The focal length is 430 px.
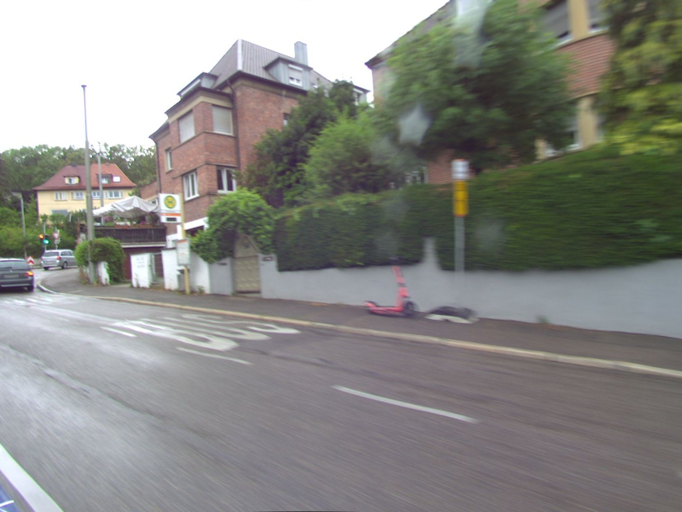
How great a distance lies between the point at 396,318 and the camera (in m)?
8.75

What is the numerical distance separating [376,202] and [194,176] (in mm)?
13513

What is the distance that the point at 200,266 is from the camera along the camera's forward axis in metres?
14.0

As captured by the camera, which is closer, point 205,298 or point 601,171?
point 601,171

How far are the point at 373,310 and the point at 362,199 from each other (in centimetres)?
263

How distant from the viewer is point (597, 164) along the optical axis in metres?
7.30

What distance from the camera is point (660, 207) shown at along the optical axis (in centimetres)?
674

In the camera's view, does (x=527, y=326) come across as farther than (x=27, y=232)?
No

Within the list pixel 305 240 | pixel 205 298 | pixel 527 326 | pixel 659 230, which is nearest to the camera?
pixel 659 230

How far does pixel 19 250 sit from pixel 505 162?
65982mm

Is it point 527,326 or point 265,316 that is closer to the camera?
point 527,326

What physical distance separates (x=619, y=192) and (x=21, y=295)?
2093 cm

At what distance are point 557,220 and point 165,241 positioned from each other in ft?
79.0

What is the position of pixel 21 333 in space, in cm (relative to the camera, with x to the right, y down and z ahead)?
(-618, 145, 776)

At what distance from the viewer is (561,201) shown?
755cm

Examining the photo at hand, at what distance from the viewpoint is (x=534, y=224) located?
7785 millimetres

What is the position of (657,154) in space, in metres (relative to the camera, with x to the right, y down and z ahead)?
(4.81, -1.51, 6.89)

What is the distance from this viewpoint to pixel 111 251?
19513mm

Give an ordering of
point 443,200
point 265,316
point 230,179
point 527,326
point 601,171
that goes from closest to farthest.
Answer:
1. point 601,171
2. point 527,326
3. point 443,200
4. point 265,316
5. point 230,179

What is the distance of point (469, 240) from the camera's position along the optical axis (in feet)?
27.8

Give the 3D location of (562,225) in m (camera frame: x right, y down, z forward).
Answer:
(3.72, -0.51, 7.51)

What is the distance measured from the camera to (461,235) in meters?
8.59

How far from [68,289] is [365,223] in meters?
15.9
